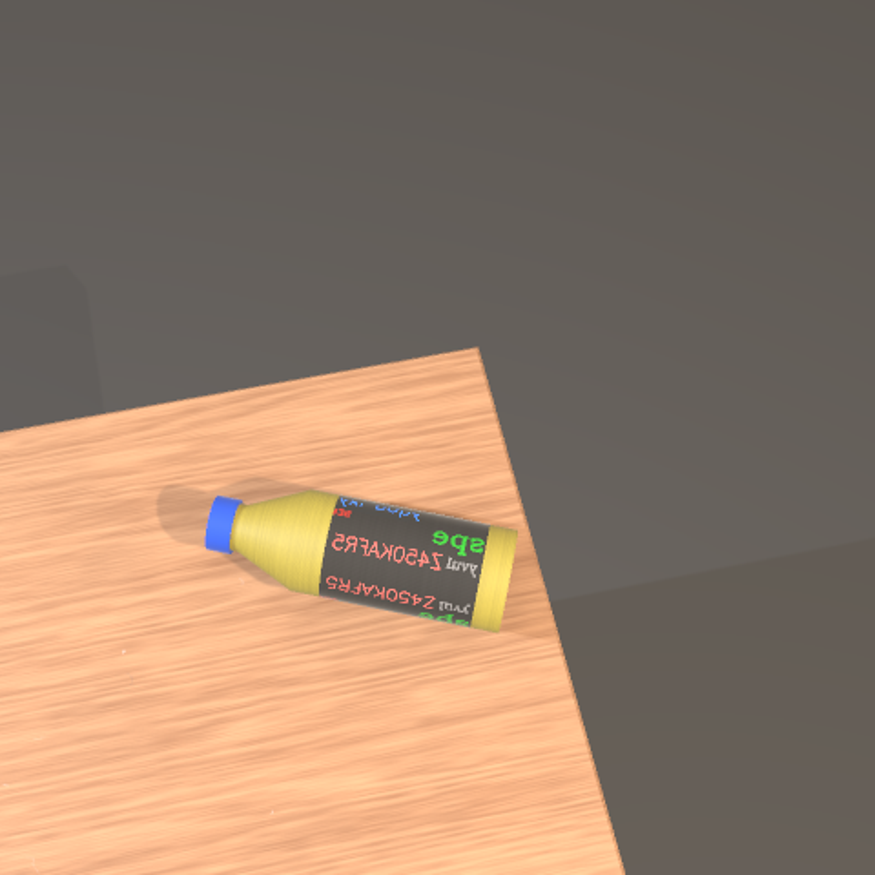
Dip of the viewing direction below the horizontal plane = 63 degrees
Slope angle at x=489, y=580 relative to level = 25 degrees
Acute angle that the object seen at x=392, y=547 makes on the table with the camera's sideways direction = 11 degrees
